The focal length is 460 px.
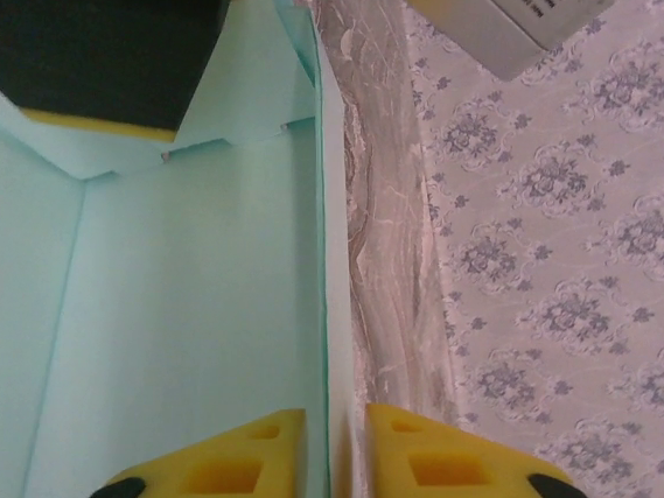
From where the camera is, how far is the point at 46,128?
0.145 metres

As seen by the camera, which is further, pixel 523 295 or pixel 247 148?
pixel 523 295

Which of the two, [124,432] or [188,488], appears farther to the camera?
[124,432]

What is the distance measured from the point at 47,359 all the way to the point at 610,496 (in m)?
0.414

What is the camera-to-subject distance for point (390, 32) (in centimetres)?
39.7

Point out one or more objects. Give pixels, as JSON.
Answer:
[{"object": "thin upright wall", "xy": [328, 267]}]

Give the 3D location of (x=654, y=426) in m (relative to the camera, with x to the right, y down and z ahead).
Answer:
(0.246, 0.136, 0.343)

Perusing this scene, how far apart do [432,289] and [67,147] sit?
0.989ft

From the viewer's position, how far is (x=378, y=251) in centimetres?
32.9

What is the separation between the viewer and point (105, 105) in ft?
0.330

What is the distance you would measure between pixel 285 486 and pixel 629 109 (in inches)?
15.68

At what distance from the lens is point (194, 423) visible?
0.136 m

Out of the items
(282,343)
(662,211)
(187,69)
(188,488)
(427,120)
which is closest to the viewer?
(188,488)

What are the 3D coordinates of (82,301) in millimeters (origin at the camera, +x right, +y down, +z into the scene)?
(-87, 18, 157)

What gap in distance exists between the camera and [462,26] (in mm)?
92

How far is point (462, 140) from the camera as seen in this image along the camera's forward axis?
0.428 metres

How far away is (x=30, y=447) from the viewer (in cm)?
14.2

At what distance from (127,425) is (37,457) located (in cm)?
3.2
